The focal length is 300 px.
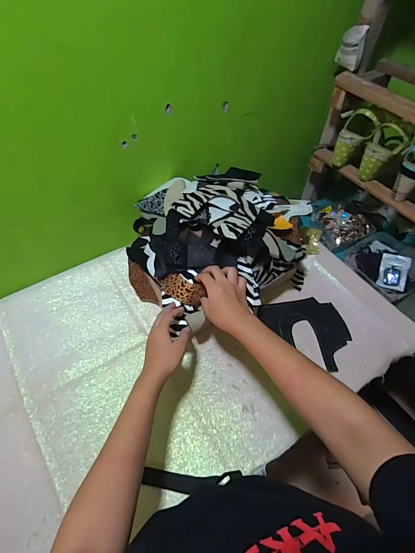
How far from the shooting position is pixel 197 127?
0.686 m

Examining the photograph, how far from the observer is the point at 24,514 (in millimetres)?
476

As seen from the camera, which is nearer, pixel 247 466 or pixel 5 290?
pixel 247 466

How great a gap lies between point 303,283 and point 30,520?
69.1cm

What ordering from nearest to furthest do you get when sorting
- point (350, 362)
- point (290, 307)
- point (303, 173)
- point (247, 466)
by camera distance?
point (247, 466)
point (350, 362)
point (290, 307)
point (303, 173)

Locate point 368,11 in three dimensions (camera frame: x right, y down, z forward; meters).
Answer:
(0.351, -0.580, 0.657)

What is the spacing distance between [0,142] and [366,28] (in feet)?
2.604

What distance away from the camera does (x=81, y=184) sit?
0.638 m

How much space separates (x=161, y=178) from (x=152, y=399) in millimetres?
518

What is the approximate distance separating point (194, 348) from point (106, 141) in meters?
0.460

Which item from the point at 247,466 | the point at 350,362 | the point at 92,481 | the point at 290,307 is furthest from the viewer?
the point at 290,307

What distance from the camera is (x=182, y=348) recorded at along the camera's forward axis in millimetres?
479

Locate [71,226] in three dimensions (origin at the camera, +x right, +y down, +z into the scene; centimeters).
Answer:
(-31.7, -11.8, 70.2)

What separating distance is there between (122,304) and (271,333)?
39.6 centimetres

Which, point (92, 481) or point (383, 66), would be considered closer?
point (92, 481)

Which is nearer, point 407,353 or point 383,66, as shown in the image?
point 407,353

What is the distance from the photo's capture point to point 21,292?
723 mm

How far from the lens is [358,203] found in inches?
42.83

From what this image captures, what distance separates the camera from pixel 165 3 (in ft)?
1.595

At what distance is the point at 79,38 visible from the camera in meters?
0.457

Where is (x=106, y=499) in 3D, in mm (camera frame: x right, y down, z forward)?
(-106, 235, 316)

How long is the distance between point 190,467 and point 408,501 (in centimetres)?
36.3

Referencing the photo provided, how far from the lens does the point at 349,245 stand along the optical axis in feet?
3.058
